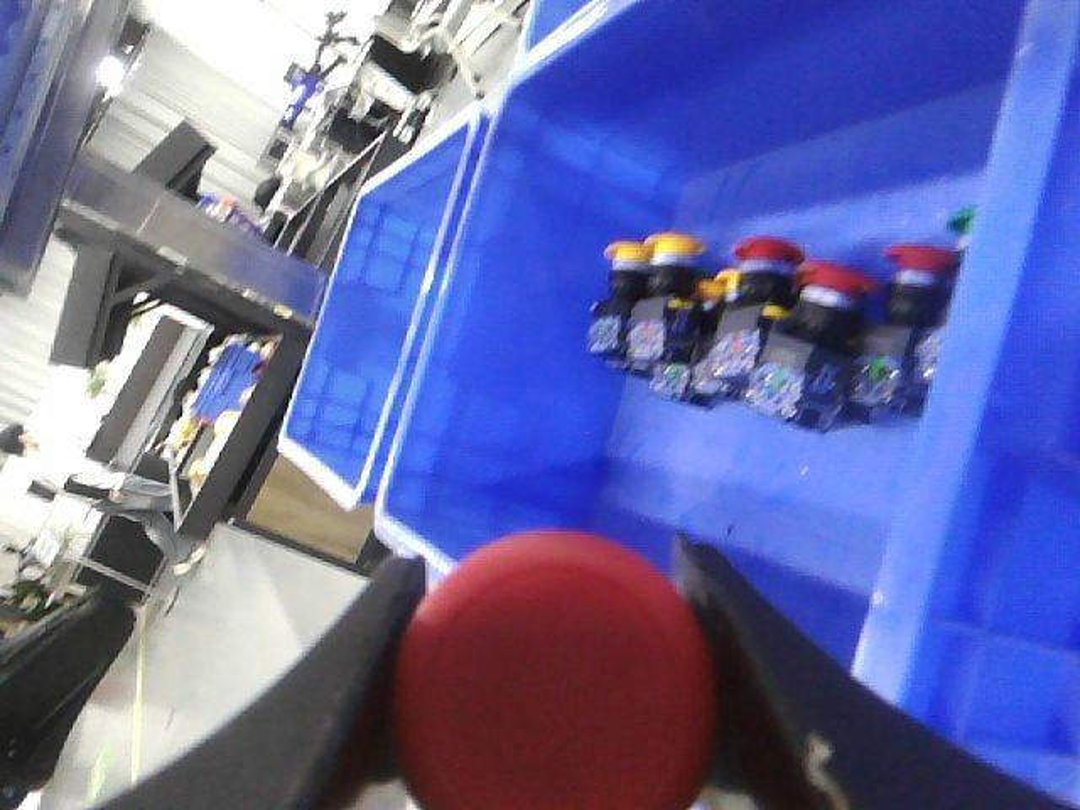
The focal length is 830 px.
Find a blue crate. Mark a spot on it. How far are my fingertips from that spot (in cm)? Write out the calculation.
Where the fingertips would meet: pixel (556, 613), depth ≈ 11.7 cm
Blue crate: pixel (365, 345), depth ≈ 102.1 cm
Forward = object depth - fingertip depth = 102.1 - 11.7 = 90.4 cm
Right of the fingertips ≈ -21.1 cm
Down from the fingertips ≈ -8.2 cm
Distance = √(forward² + right² + down²) = √(90.4² + (-21.1)² + (-8.2)²) = 93.2 cm
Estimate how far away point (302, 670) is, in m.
0.08
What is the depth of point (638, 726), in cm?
9.0
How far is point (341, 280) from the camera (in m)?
1.00
